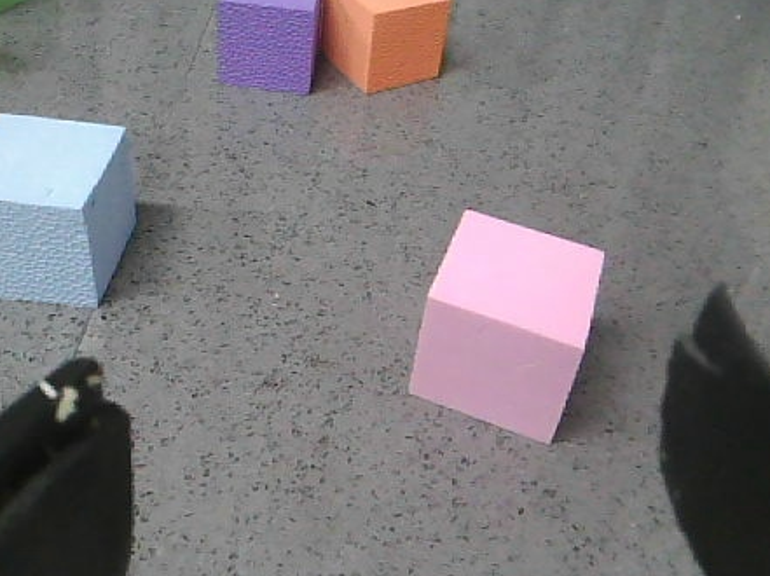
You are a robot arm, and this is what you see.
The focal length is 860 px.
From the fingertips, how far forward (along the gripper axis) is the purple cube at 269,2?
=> Still 42.6 centimeters.
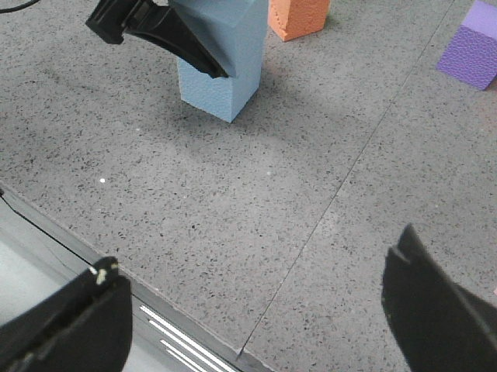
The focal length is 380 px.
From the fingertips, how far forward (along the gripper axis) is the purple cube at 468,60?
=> Still 34.6 centimeters.
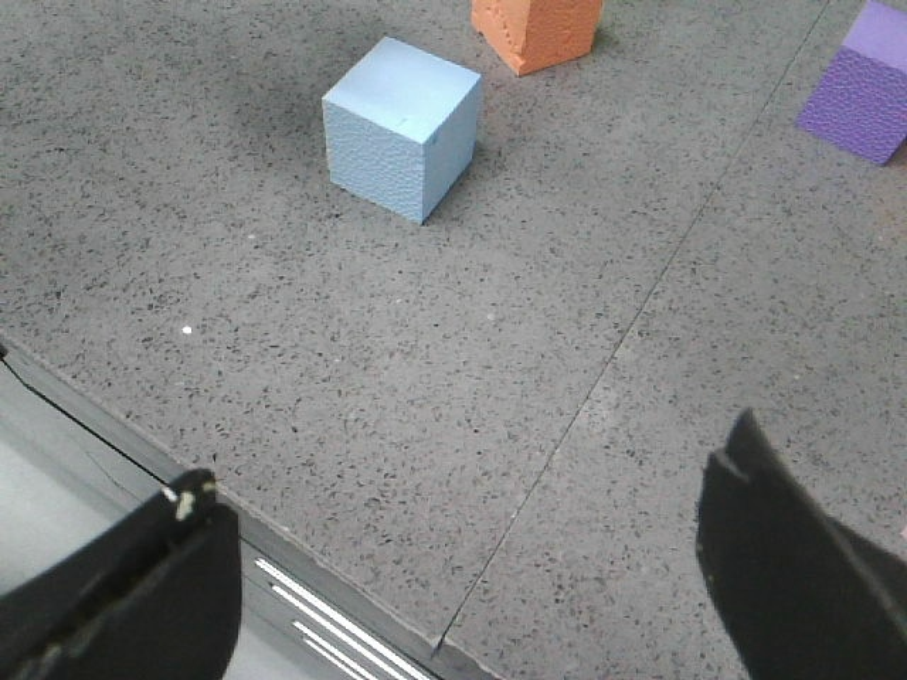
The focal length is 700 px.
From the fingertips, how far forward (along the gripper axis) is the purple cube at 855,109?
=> Still 34.7 centimeters.
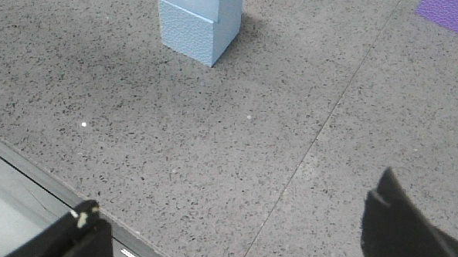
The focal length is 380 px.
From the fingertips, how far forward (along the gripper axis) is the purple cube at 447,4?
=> Still 34.7 centimeters.
